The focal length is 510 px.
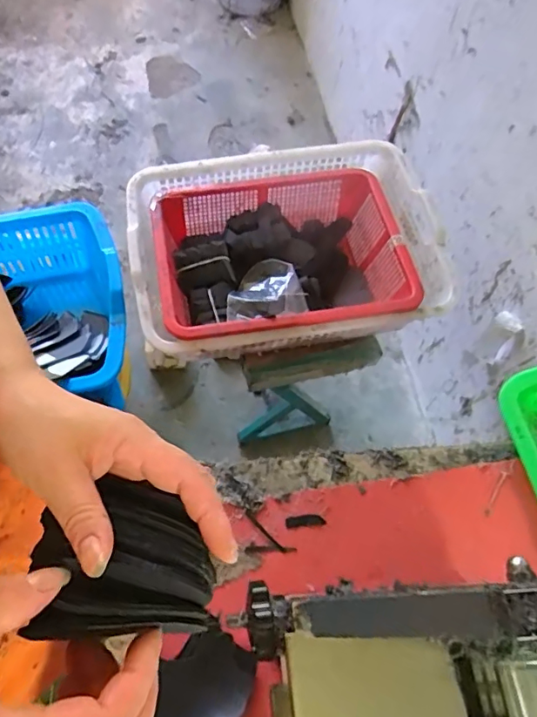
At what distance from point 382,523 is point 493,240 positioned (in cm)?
62.1

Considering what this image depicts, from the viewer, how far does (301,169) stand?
926 mm

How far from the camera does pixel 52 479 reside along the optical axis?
0.782 feet

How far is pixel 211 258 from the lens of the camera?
827 millimetres

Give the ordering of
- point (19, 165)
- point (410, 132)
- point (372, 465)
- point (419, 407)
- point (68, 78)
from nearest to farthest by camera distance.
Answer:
1. point (372, 465)
2. point (410, 132)
3. point (419, 407)
4. point (19, 165)
5. point (68, 78)

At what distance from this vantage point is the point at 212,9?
6.558 feet

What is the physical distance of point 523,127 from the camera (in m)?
0.837

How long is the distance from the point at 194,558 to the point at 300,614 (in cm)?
12.2

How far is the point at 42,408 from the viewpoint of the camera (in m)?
0.251

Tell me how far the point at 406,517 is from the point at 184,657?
25.3 cm

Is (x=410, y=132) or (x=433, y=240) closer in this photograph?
(x=433, y=240)

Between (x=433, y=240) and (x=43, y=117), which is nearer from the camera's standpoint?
(x=433, y=240)

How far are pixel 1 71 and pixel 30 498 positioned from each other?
6.470 feet

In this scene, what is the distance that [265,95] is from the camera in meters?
1.825

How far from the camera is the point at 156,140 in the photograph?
1.704 metres

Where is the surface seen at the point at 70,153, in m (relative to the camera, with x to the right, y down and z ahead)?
(-0.675, -0.697, 1.621)

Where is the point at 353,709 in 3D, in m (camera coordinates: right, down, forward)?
(0.046, 0.200, 0.311)

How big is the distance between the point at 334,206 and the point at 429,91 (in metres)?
0.396

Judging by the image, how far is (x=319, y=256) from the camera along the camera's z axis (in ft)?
3.171

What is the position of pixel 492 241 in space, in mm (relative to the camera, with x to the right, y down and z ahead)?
(393, -214, 955)

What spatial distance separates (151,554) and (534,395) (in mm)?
477

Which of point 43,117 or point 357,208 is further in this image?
point 43,117

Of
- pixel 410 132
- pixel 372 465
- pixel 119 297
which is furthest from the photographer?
pixel 410 132
